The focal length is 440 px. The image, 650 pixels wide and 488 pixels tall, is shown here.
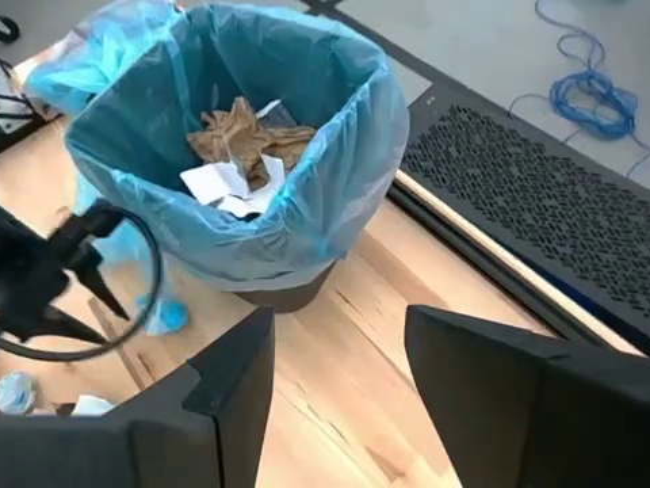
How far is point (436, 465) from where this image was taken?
402 millimetres

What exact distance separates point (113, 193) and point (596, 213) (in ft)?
2.414

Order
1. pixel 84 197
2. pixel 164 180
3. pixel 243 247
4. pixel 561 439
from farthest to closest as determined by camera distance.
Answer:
1. pixel 84 197
2. pixel 164 180
3. pixel 243 247
4. pixel 561 439

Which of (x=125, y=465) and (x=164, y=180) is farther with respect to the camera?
(x=164, y=180)

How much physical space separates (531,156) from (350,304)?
0.522 m

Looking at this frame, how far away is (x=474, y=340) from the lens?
7.8 centimetres

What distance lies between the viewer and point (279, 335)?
0.473m

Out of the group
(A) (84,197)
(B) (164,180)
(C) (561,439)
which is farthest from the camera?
(A) (84,197)

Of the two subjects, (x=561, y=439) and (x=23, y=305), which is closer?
(x=561, y=439)

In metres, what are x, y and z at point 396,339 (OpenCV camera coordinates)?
(0.073, 0.100, 0.461)

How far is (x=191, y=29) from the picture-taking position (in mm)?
387

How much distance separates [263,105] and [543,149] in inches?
23.29

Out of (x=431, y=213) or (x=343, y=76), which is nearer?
(x=343, y=76)

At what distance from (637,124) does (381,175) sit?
1.596 m

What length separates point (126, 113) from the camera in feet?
1.174

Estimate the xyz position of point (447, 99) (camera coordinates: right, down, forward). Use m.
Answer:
(0.244, -0.289, 0.895)

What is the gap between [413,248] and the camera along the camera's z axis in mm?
513

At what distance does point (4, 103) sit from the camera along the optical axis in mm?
659

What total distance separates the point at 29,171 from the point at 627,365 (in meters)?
0.752

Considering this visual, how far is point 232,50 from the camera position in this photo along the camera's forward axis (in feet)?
1.319

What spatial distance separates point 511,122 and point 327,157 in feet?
2.232

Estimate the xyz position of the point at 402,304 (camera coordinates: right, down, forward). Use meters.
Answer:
(0.084, 0.065, 0.480)

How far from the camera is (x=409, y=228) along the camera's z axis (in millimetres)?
527
